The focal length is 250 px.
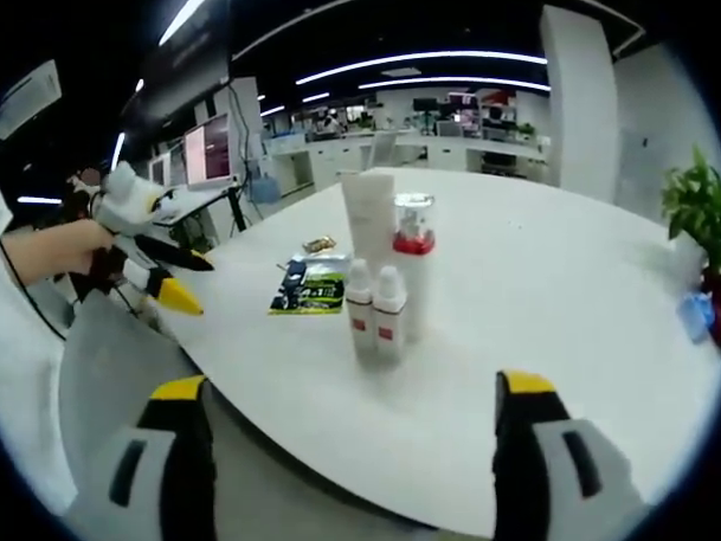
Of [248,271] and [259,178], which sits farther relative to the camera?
[259,178]

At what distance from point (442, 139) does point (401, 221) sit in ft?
10.215

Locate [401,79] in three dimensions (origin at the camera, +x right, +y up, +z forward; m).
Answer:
(0.944, 4.160, 4.201)

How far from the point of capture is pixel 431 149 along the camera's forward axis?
2.151 m

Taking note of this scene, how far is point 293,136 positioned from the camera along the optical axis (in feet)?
10.674

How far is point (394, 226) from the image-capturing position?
240mm

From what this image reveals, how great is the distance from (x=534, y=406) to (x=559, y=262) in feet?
1.484

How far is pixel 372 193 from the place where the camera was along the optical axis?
0.233 meters

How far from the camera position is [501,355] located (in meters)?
0.244

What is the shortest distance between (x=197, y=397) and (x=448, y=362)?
24.7 centimetres

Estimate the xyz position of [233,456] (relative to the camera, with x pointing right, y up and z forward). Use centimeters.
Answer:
(-13.6, -20.4, 18.7)

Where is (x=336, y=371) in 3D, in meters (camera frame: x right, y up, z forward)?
(-0.026, -0.113, 0.262)

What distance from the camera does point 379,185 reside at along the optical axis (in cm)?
22.5

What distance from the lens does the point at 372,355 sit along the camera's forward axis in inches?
10.56

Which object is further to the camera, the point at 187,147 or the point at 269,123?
the point at 269,123

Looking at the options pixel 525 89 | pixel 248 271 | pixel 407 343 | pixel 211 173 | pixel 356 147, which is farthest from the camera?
pixel 525 89

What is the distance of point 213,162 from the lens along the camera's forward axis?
2.142 ft

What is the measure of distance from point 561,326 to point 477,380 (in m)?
0.161

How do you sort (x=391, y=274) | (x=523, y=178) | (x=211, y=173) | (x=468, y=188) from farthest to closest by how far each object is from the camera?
(x=523, y=178) > (x=468, y=188) > (x=211, y=173) > (x=391, y=274)

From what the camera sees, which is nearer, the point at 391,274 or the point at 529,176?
the point at 391,274

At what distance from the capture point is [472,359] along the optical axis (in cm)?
24.9

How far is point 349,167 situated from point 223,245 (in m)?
2.317

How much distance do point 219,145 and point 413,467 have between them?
87.2 cm
